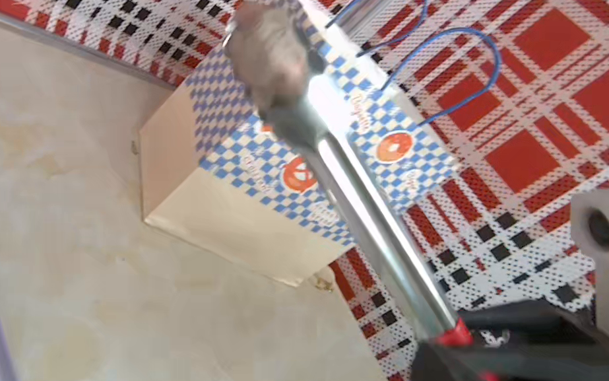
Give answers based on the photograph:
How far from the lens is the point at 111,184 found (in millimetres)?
482

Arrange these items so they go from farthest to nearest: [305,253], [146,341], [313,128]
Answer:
[305,253] → [146,341] → [313,128]

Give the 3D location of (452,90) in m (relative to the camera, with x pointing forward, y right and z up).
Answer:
(0.819, 0.240, 0.165)

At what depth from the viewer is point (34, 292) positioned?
343mm

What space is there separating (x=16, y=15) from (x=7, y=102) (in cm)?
19.1

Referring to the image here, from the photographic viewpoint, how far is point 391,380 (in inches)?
33.18

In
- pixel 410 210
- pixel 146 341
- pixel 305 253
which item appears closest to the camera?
pixel 146 341

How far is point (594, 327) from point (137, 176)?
0.432 m

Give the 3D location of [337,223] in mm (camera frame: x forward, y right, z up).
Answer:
(603, 35, -35)

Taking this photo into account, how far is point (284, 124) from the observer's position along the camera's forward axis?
0.718 ft

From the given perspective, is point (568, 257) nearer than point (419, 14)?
Yes

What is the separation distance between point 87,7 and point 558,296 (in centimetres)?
77.4

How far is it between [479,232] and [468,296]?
0.092 meters

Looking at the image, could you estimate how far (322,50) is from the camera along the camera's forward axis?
405 millimetres

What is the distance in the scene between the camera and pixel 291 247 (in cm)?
61.4

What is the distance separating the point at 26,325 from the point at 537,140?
2.381 feet

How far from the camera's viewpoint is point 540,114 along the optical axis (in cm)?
76.3

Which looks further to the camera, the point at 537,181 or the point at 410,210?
the point at 410,210

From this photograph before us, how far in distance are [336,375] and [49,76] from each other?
20.58 inches

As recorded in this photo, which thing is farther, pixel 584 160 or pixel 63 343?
pixel 584 160

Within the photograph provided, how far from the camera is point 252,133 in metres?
0.449

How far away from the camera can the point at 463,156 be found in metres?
0.807

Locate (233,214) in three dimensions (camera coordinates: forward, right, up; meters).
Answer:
(0.528, -0.086, -0.025)
